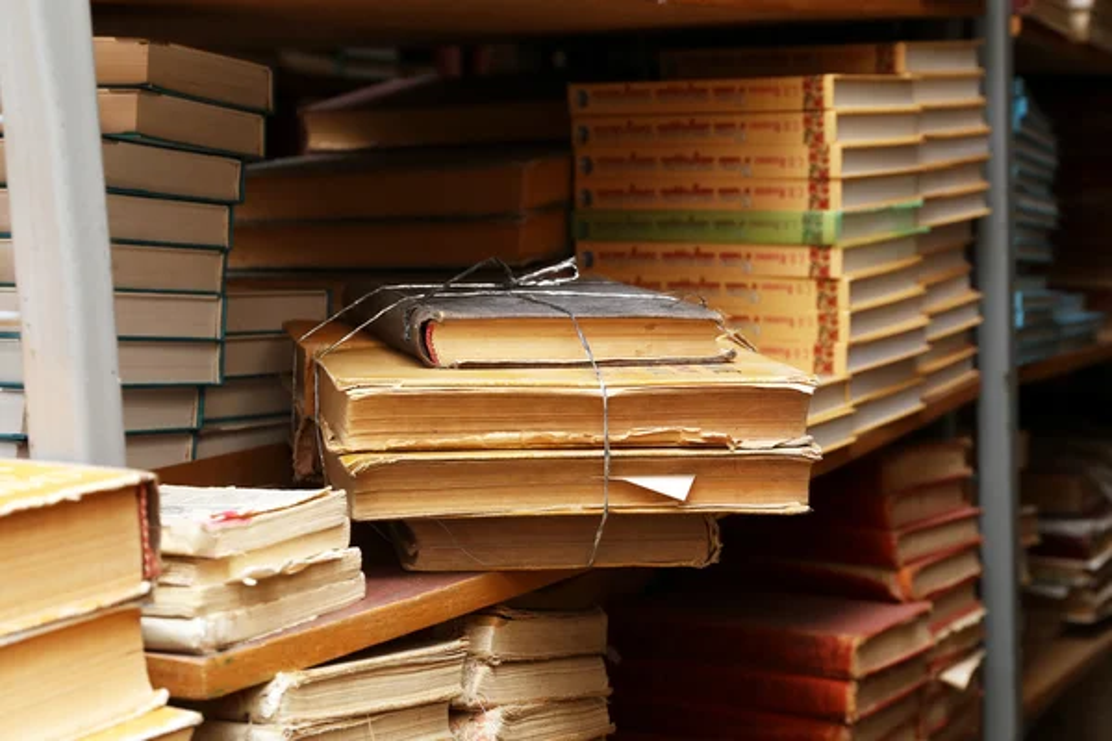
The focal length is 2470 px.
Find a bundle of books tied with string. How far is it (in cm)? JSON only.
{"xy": [547, 423], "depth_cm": 106.0}
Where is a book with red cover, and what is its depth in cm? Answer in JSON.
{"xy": [777, 632], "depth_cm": 145.7}
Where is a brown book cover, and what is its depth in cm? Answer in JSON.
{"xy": [540, 323], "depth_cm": 110.3}
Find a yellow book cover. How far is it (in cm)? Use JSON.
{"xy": [745, 93], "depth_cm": 136.3}
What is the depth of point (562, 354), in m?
1.102
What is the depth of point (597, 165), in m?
1.406
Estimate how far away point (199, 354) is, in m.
1.165
